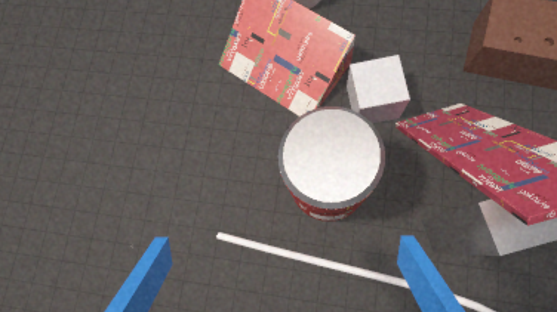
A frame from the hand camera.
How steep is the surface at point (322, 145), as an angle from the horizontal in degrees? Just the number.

0

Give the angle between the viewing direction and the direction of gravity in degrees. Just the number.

17

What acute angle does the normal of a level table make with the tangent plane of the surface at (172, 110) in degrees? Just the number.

90

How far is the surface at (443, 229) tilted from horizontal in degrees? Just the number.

90

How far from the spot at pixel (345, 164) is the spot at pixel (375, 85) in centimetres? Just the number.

12

